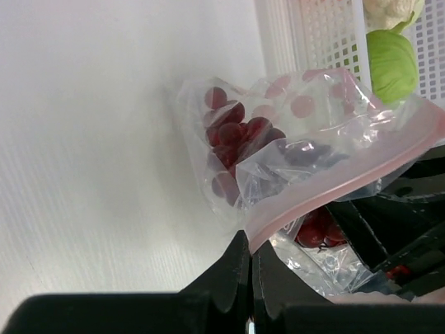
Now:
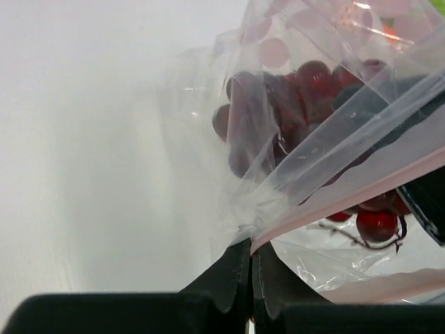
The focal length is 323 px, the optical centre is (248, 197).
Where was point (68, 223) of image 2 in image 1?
[18, 199]
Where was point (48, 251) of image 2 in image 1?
[0, 231]
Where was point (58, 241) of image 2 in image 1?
[10, 220]
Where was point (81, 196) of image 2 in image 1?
[29, 168]
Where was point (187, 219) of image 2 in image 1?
[148, 184]
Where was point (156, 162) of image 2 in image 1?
[110, 123]
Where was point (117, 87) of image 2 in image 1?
[52, 27]
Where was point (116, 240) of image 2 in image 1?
[75, 212]
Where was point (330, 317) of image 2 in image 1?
on the gripper
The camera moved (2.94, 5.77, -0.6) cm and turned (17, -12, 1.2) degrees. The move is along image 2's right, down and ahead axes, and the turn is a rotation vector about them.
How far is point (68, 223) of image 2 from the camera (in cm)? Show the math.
In image 1: (18, 199)
Lens distortion: small
Corrected for the turn = (18, 199) rotated by (-17, 12, -1.2) degrees = (101, 296)
Disparity in y = 296 - 223 = 73 px
Pixels from centre = 296 - 197 = 99 px
Depth = (focal length * move down - pixels from centre * move ahead) / disparity = (323 * 5.77 - 99 * (-0.6)) / 73 = (1863.71 - (-59.4)) / 73 = 1923.11 / 73 = 26.3 cm
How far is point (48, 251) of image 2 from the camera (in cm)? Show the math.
In image 1: (0, 231)
Lens distortion: too large to triangulate
Depth by eye: about 25.2 cm
